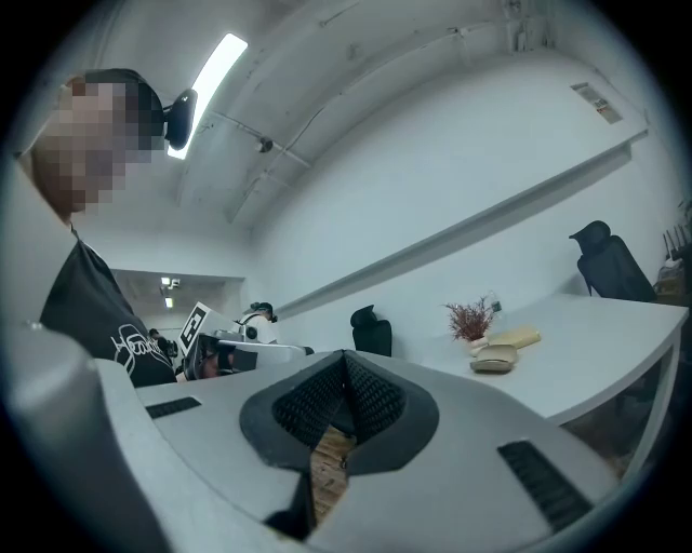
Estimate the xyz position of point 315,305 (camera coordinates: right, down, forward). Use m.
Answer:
(-0.368, 0.374, 1.892)

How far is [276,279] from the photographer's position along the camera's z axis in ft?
6.978

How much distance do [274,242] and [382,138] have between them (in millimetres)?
1866

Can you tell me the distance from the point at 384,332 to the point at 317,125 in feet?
7.146

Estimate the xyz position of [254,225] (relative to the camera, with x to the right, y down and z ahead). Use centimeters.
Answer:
(-163.8, -86.7, 264.1)

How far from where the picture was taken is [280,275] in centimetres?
207.1

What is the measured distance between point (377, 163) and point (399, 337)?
5.202 ft

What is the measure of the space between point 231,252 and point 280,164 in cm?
153.4

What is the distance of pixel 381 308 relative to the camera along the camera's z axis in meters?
1.425

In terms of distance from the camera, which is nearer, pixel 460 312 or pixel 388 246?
pixel 460 312

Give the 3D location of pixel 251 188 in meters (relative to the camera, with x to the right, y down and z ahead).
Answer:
(-1.328, -1.194, 1.953)

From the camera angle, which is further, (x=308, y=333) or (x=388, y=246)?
(x=308, y=333)

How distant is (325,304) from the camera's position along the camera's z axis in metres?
1.799

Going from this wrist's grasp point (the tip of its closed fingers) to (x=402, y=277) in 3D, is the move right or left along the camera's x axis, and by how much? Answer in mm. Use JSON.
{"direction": "right", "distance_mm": 482}

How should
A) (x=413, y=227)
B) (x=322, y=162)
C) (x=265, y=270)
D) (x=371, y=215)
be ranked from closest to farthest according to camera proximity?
(x=413, y=227)
(x=371, y=215)
(x=322, y=162)
(x=265, y=270)

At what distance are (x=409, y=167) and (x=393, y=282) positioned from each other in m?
0.990

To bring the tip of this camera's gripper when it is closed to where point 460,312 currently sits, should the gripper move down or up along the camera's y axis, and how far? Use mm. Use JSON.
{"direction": "down", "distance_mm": 138}

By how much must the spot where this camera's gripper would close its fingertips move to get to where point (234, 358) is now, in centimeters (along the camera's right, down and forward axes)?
(-10.8, 3.4, 3.1)

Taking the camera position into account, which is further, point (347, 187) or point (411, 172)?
point (347, 187)

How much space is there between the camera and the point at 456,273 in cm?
108.9

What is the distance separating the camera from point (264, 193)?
6.922ft

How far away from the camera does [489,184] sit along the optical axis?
83.6cm

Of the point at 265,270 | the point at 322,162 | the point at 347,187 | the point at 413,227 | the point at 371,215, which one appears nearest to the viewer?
the point at 413,227

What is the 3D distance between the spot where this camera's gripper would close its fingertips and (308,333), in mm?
2007

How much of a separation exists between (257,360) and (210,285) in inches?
158.32

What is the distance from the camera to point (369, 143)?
140.2cm

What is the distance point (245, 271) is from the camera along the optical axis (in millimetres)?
2385
